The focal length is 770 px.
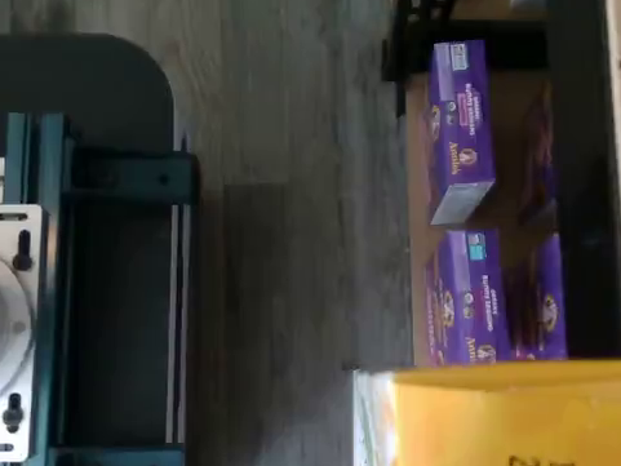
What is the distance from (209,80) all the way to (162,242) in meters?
0.44

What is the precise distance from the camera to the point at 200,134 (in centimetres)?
104.2

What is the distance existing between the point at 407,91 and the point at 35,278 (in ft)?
1.84

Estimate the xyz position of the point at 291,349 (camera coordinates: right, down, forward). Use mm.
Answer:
(-25, 147, 978)

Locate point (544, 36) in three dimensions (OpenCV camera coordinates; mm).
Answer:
(270, -226, 909)

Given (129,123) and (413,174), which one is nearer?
(129,123)

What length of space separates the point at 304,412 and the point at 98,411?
368mm

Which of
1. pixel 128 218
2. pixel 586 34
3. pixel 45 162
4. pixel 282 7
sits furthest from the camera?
pixel 282 7

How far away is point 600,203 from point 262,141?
0.79 meters

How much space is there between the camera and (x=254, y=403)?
96.5cm

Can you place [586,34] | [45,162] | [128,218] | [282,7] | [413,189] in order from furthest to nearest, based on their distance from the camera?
[282,7] > [413,189] > [128,218] > [45,162] > [586,34]

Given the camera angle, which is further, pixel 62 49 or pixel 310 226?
pixel 310 226

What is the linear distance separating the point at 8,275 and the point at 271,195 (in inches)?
18.94

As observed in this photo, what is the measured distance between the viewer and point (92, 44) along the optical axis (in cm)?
69.8

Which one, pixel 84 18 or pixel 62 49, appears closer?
pixel 62 49

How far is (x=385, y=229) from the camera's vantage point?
100.9 centimetres

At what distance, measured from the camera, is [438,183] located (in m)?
0.80

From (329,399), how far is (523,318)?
0.27 meters

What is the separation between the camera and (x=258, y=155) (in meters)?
1.03

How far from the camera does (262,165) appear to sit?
1.03m

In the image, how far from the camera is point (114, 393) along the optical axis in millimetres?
644

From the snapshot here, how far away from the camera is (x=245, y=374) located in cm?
97.3

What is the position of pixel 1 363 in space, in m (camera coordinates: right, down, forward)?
(-0.223, 0.094, 0.565)
